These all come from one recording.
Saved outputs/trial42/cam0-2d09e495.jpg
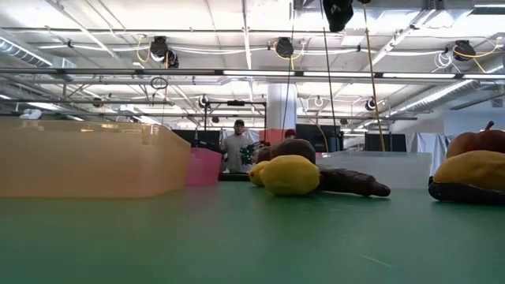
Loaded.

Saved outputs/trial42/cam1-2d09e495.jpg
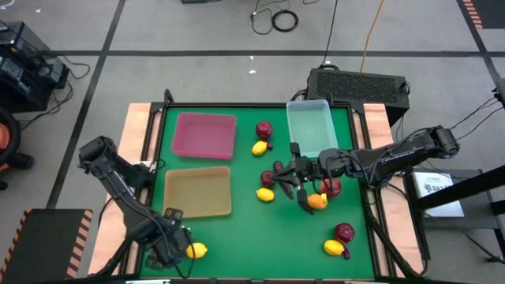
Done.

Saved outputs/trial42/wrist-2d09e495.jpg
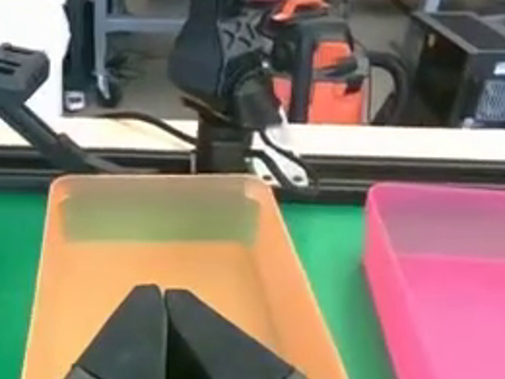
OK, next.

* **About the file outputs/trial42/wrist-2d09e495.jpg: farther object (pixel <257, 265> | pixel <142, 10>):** Pixel <142, 10>.
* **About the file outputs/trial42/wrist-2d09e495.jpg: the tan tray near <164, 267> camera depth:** 54 cm.
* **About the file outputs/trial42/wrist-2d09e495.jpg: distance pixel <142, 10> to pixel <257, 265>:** 271 cm.
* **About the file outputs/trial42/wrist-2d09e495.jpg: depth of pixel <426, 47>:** 245 cm.
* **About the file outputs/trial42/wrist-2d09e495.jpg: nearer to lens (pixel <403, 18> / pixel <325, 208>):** Pixel <325, 208>.
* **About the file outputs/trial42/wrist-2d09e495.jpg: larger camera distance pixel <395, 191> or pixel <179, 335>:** Pixel <395, 191>.
